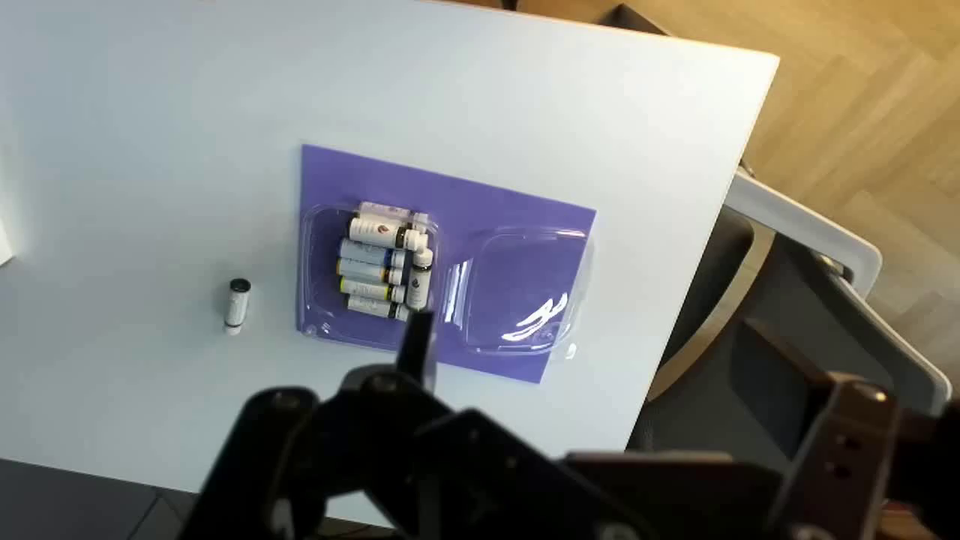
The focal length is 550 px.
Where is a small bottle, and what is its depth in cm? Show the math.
Position in the image: (351, 268)
Edge pixels: (337, 266), (402, 278)
Size in pixels = √((402 - 337)² + (278 - 266)²) = 66 px
Real size ≈ 7.6 cm
Distance from the camera = focal length × real size / size in pixels = 550 × 7.6 / 66 = 63.3 cm
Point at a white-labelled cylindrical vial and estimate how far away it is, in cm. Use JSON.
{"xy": [238, 302], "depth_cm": 69.8}
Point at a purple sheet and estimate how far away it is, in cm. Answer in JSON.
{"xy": [508, 261], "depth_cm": 64.2}
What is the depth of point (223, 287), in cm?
69.5
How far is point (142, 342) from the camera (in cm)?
75.4
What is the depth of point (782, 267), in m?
0.938
